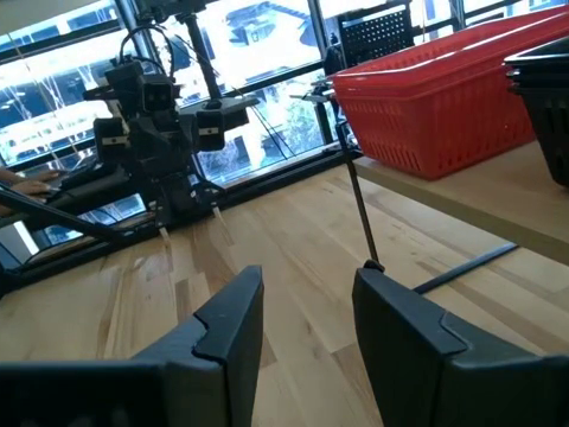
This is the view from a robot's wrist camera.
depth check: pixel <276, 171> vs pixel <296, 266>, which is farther pixel <276, 171>
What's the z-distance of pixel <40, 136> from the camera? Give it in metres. 3.12
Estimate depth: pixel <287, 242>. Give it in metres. 0.56
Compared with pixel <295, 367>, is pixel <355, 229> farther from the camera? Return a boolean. True
